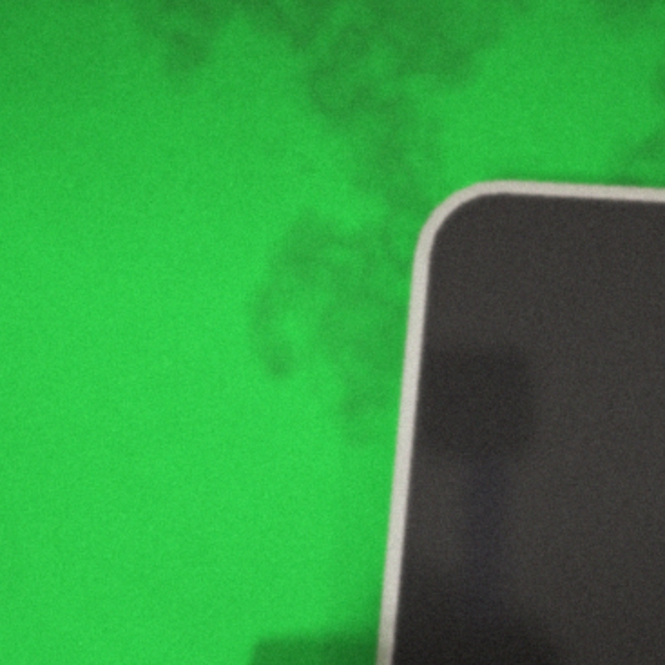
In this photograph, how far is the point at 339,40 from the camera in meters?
0.12

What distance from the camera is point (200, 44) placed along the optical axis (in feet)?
0.39

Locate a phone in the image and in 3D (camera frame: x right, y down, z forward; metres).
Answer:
(629, 544), at (0.038, 0.027, 0.093)

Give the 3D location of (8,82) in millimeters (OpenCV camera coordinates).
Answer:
(-51, -39, 124)

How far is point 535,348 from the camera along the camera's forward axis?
9.7 centimetres

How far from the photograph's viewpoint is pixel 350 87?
11.4 cm

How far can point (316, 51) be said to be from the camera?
0.12 m

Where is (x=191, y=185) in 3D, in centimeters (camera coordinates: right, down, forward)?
(-2.1, -2.2, 11.7)

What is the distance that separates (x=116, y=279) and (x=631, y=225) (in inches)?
2.95

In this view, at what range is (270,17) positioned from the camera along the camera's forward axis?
11.7cm

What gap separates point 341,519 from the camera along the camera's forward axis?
0.11m

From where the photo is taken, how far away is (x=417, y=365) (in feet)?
0.33
